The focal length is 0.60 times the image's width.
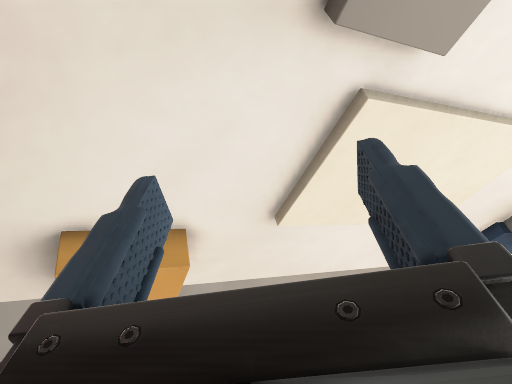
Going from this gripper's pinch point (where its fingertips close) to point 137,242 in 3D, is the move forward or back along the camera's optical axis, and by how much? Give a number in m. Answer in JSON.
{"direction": "back", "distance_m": 0.030}

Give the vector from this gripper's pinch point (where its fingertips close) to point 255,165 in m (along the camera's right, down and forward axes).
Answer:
(-0.002, -0.033, 0.283)

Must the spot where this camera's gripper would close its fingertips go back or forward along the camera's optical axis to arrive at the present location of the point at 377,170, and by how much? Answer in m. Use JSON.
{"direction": "back", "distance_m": 0.037}

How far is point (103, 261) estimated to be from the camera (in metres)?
0.102

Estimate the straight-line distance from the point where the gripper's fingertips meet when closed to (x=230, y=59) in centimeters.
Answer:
19.4

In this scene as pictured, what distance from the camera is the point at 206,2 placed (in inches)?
10.10

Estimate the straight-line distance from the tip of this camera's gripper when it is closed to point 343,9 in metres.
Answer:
0.193

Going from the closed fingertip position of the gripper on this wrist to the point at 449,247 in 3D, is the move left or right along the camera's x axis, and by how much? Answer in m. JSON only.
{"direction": "right", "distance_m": 0.047}

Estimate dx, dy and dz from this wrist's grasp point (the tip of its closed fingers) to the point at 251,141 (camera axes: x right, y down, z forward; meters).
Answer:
(-0.007, -0.060, 0.243)

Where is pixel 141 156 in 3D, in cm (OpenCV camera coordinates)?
(-13.7, -4.2, 37.4)

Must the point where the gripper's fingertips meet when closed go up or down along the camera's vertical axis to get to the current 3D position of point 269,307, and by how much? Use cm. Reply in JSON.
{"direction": "down", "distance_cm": 2.7}

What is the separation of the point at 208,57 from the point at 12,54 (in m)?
0.159

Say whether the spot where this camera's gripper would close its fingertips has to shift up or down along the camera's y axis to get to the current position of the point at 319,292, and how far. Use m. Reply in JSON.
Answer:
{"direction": "down", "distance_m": 0.025}

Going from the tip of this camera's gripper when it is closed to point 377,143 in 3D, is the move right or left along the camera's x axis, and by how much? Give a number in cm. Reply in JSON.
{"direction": "right", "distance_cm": 5.1}

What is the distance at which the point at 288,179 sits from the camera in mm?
481

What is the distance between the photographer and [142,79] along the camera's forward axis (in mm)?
297

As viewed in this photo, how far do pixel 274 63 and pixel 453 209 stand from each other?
0.265 metres

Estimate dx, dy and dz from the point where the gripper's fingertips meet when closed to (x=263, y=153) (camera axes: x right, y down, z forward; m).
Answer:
(0.009, -0.047, 0.266)

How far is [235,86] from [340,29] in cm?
11.6

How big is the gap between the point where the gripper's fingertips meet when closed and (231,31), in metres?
0.189
